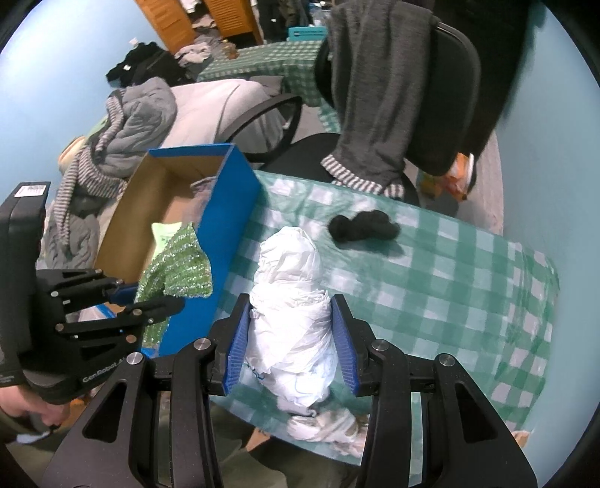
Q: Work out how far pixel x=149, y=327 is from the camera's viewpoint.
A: 15 centimetres
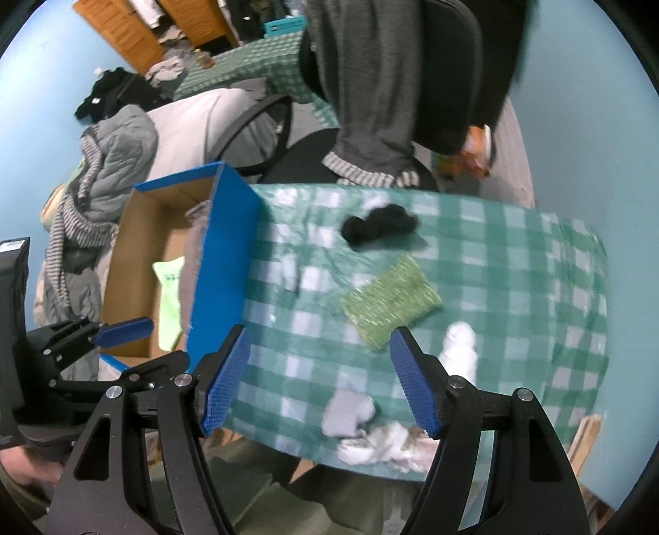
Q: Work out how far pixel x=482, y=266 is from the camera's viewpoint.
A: 28 centimetres
